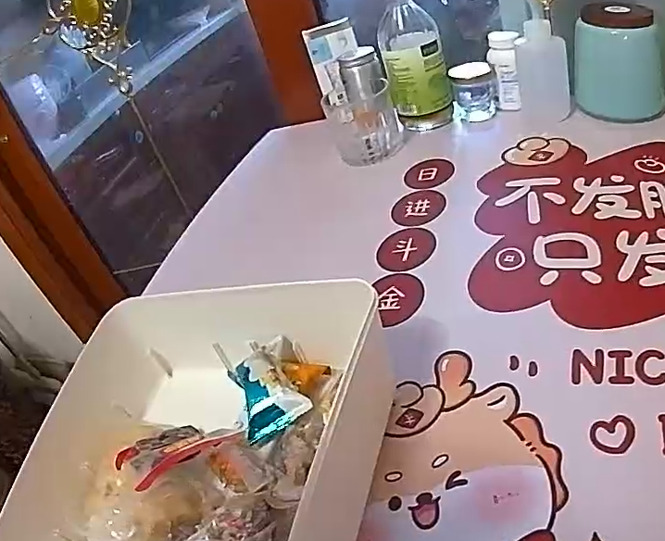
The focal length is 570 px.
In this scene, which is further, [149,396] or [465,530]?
[149,396]

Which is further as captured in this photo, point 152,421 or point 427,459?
point 152,421

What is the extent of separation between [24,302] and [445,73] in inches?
46.25

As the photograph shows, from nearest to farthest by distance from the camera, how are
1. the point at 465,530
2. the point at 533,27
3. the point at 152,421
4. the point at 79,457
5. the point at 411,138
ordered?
the point at 465,530 < the point at 79,457 < the point at 152,421 < the point at 533,27 < the point at 411,138

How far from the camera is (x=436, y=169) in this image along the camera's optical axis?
23.98 inches

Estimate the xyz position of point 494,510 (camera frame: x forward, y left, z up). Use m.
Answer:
(0.296, -0.092, -0.138)

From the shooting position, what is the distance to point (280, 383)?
372mm

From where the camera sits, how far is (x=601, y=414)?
1.048ft

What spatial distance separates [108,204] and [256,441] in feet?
3.029

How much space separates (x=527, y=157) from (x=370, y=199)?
173 millimetres

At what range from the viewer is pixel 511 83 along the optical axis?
64.8cm

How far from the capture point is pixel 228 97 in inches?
35.88

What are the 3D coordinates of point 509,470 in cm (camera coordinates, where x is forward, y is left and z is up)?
(31.3, -10.6, -11.9)

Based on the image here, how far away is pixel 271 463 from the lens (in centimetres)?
34.6

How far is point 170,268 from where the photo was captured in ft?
2.094

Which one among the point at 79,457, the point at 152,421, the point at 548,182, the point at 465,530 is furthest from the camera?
the point at 548,182

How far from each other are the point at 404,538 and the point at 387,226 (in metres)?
0.319

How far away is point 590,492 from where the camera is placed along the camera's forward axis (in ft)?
0.928

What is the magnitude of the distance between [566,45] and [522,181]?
21.4 centimetres

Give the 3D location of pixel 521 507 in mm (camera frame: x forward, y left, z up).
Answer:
(291, -108, -135)

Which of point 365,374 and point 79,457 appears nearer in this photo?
point 365,374

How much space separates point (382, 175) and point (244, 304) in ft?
0.945

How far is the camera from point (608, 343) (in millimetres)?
361
